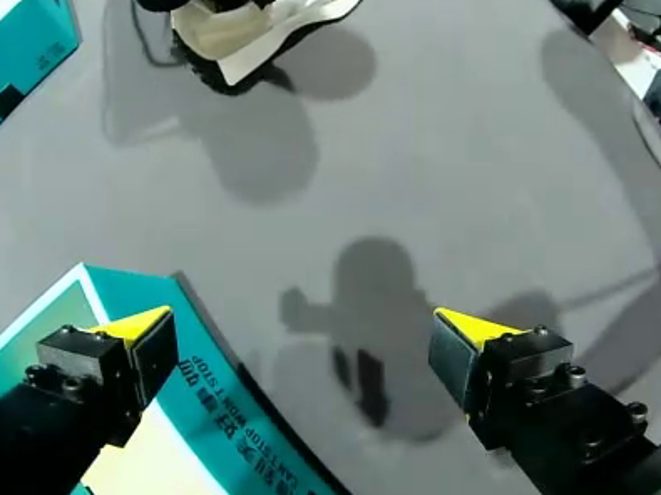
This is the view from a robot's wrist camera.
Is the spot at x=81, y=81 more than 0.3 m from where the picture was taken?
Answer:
yep
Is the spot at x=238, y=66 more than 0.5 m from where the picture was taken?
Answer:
nope
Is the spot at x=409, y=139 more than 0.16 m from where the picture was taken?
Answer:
yep
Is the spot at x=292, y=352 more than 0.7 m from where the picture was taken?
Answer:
nope
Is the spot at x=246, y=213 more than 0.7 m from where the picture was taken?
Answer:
nope
